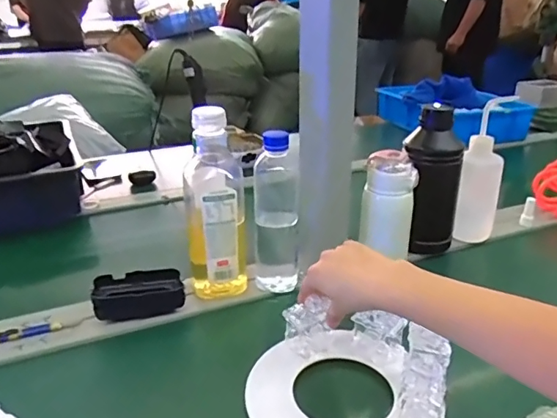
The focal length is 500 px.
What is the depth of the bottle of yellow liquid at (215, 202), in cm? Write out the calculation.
Edges: (209, 105), (219, 298)
Real size ≈ 24.5 cm
Size in the image = √((219 - 209)² + (298 - 105)²) = 193 px
Depth = focal length × real size / size in the image = 500 × 24.5 / 193 = 63.5 cm
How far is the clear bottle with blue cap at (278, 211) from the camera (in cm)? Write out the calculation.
Edges: (276, 129), (275, 293)
Real size ≈ 21.9 cm
Size in the image = √((276 - 275)² + (293 - 129)²) = 164 px
Depth = focal length × real size / size in the image = 500 × 21.9 / 164 = 66.8 cm
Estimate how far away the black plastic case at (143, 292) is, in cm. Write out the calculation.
Edges: (91, 300), (184, 289)
Real size ≈ 11.9 cm
Size in the image = √((184 - 91)² + (300 - 289)²) = 94 px
Depth = focal length × real size / size in the image = 500 × 11.9 / 94 = 63.3 cm
